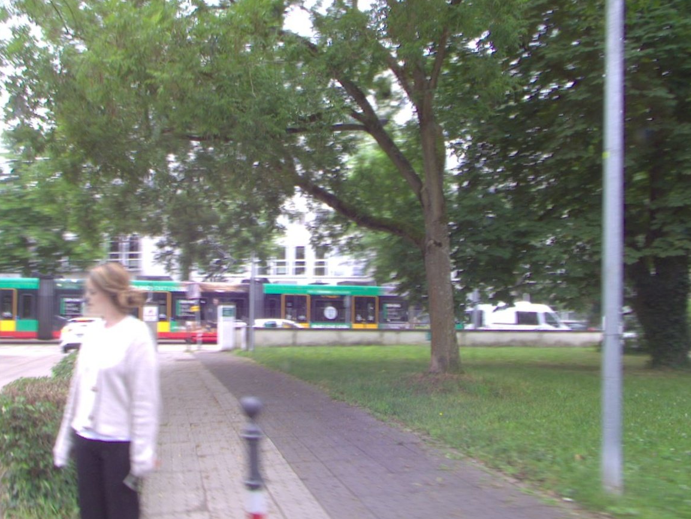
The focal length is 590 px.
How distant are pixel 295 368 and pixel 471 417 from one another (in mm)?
6739

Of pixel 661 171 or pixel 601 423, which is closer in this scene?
pixel 601 423

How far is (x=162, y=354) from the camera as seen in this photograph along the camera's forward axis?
261cm

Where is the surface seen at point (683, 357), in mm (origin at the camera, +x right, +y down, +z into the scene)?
(8033, 2303, 15250)

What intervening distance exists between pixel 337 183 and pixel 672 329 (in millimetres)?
8880

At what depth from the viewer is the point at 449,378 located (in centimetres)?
1064

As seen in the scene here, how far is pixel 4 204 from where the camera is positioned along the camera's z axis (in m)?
35.2

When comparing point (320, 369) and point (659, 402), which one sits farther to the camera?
point (320, 369)

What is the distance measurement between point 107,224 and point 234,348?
492 inches

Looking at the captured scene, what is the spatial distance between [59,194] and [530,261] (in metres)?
10.6

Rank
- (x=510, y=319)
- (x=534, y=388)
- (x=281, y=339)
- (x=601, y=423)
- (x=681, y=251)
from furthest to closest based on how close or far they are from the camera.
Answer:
1. (x=510, y=319)
2. (x=281, y=339)
3. (x=681, y=251)
4. (x=534, y=388)
5. (x=601, y=423)

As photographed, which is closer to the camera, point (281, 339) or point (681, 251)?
point (681, 251)

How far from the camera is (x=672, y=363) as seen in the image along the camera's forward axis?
49.9 feet

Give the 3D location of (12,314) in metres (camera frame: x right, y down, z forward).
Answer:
(-16.89, 2.59, 27.87)

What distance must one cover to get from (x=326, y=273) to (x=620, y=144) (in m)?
54.6

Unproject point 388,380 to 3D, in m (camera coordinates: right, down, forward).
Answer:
(0.76, 2.15, 10.91)

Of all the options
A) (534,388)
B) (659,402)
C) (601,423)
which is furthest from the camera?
(534,388)

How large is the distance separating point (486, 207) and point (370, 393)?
7.72 meters

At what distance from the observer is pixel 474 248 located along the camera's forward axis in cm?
1442

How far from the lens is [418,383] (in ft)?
34.4

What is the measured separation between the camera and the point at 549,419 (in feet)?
24.5

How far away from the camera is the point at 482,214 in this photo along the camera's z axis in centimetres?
1456

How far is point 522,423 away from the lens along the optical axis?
7.19 metres
